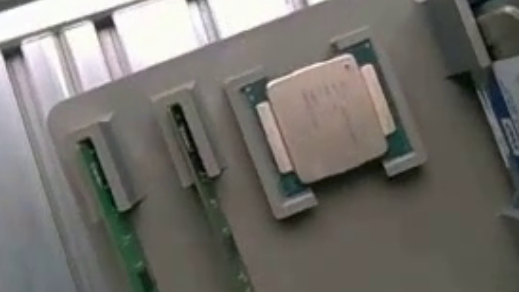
Teleop here, how wide is the square silver-capped processor chip @ (326, 114) so I can set the jaws?
A. 3.9 cm B. 5.8 cm
A.
How far from the camera would you say the square silver-capped processor chip @ (326, 114) is?
A. 29.1 cm B. 12.6 cm C. 8.3 cm D. 19.1 cm
A.
